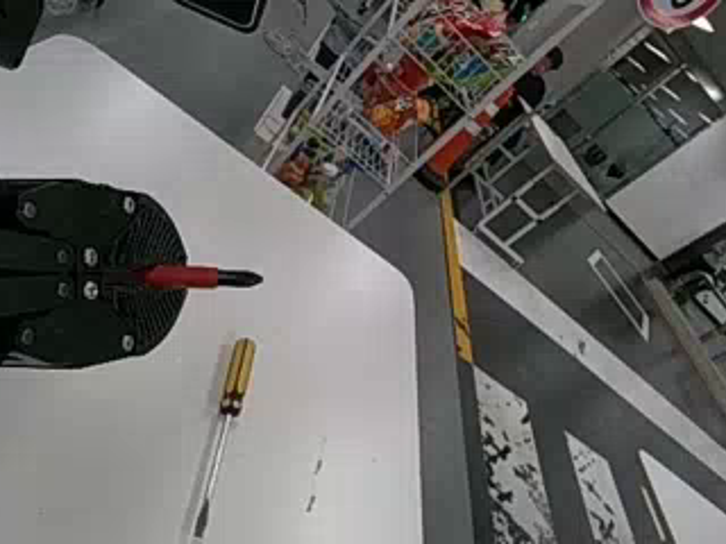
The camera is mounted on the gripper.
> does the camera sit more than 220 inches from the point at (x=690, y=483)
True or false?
False.
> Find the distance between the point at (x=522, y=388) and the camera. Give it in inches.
101.0 inches.
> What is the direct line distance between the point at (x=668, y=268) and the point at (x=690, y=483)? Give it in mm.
5620 millimetres.
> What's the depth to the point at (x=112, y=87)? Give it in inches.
23.2 inches.
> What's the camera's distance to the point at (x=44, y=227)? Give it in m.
0.143 metres.
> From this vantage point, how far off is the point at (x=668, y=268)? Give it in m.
8.194 metres.
